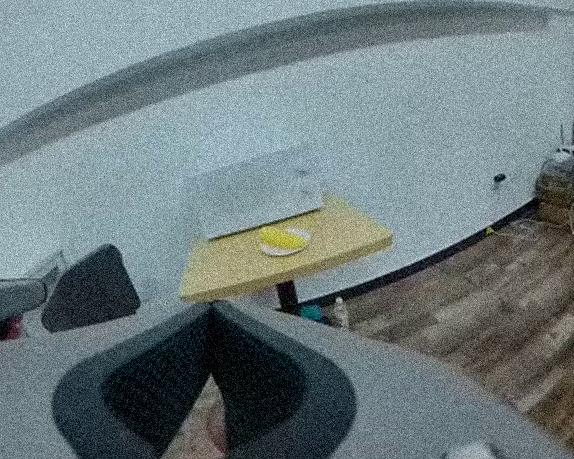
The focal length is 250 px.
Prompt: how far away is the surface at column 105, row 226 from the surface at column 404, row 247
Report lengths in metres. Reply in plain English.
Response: The straight-line distance between the surface at column 404, row 247 and the surface at column 105, row 226 is 1.707 m.

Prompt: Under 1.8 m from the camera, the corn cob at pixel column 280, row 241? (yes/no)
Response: Yes

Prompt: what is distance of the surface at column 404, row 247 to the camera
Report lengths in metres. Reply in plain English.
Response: Measured from the camera, the surface at column 404, row 247 is 1.519 m away.

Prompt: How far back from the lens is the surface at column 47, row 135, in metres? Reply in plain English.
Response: Seen from the camera, the surface at column 47, row 135 lies at a depth of 0.850 m.

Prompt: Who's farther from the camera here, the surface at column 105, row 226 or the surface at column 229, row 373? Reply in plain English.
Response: Checking the surface at column 105, row 226 against the surface at column 229, row 373, the farther from the camera turns out to be the surface at column 105, row 226.

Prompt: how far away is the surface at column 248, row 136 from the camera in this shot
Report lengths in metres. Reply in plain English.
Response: The surface at column 248, row 136 appears at a camera distance of 1.095 m.

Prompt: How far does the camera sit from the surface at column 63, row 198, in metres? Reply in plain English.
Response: From the viewpoint of this photo, the surface at column 63, row 198 is 0.991 m away.

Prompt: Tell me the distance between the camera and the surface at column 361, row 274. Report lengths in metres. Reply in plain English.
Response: From the viewpoint of this photo, the surface at column 361, row 274 is 1.529 m away.

